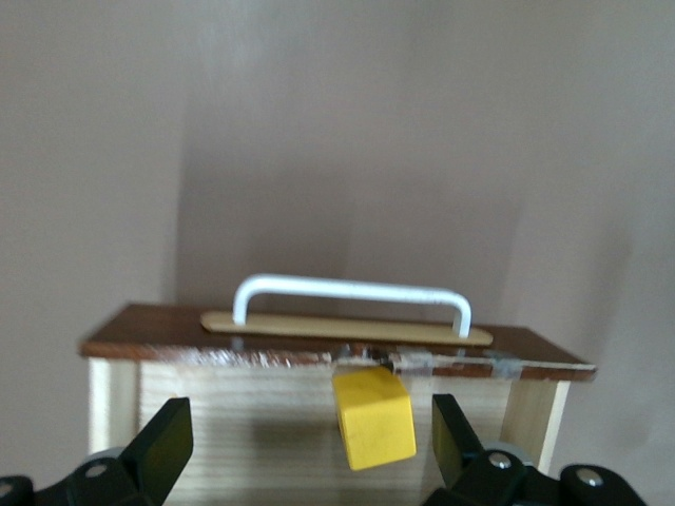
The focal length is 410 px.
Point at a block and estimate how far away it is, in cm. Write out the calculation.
Location: (372, 417)
Endpoints: (338, 423), (412, 409)
Apparent size = √((412 - 338)² + (423 - 409)²) = 75 px
True size ≈ 4.8 cm
Depth = focal length × true size / apparent size = 410 × 4.8 / 75 = 26.2 cm
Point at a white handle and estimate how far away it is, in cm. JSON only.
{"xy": [353, 290], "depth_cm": 26.8}
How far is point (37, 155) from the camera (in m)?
0.35
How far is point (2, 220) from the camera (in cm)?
35.5
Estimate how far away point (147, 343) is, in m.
0.22
